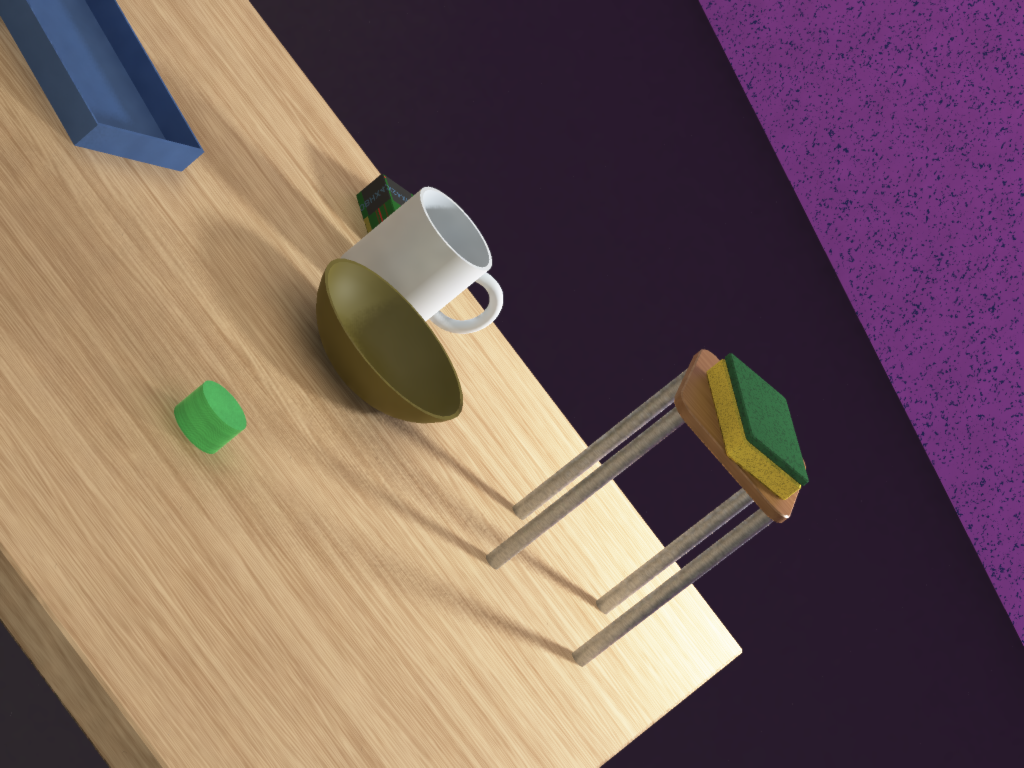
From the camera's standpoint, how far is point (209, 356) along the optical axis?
2749mm

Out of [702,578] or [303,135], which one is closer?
[303,135]

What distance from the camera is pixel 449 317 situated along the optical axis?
3131 millimetres

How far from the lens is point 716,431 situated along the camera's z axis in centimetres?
284.3

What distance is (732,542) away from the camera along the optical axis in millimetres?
2858

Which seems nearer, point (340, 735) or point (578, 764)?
point (340, 735)

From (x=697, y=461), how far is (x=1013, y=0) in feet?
4.62

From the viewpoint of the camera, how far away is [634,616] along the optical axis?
288.8 centimetres

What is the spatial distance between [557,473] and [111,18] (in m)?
0.45

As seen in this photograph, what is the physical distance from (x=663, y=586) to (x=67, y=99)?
527mm

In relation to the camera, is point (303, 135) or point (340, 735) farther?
point (303, 135)

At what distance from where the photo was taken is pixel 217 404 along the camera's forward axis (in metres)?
2.65

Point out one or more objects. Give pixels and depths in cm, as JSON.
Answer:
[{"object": "mug", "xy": [431, 258], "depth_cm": 298.8}, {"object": "sponge", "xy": [756, 427], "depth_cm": 283.5}]

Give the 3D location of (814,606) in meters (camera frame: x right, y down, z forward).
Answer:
(0.420, 0.309, 5.796)

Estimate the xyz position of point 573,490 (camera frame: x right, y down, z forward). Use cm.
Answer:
(4.2, 7.3, 287.0)

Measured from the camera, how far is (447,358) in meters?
2.97

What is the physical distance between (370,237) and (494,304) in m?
0.10

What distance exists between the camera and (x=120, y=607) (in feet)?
7.98
